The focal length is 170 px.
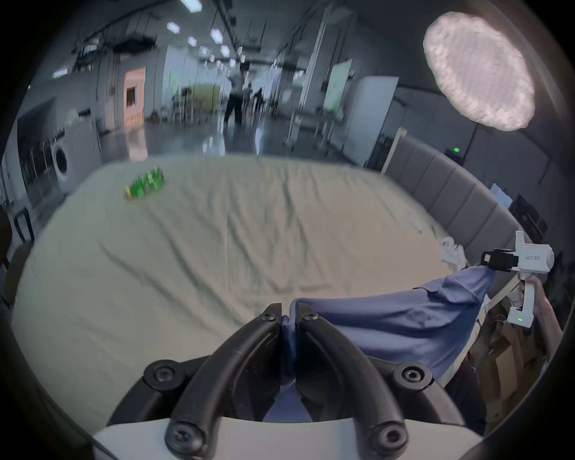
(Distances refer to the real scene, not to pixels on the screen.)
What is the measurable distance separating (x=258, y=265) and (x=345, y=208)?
0.411 metres

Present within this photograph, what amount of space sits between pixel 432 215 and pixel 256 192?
97.2 centimetres

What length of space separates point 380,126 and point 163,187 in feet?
9.611

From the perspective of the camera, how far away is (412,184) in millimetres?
884

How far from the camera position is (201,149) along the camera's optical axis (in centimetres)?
228.3

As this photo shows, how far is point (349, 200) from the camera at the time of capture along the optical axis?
673 millimetres

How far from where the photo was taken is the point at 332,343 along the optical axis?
0.207 feet

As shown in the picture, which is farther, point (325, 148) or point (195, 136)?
point (325, 148)

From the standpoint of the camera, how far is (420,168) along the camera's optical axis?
0.810 meters

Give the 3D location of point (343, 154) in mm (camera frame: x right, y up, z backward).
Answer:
(1185, 1613, -3249)

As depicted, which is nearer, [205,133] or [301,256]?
[301,256]

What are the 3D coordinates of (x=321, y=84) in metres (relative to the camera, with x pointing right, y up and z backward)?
(1.106, 4.750, -4.135)

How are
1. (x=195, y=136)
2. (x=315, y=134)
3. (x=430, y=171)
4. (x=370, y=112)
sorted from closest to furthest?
(x=430, y=171) → (x=370, y=112) → (x=195, y=136) → (x=315, y=134)

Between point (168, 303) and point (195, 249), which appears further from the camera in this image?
point (195, 249)

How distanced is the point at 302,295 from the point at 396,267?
31.8 cm

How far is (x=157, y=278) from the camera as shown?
0.270 metres

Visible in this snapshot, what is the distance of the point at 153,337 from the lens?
0.190 meters

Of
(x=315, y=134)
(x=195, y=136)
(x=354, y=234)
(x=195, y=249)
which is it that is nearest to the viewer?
(x=195, y=249)

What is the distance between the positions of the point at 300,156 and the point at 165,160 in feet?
7.499

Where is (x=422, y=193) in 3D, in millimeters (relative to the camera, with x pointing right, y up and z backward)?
(826, 226, -817)

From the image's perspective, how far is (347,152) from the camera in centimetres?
311.8

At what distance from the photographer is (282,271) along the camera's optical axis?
0.356 m

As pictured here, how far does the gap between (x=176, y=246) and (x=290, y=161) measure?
73.7 centimetres
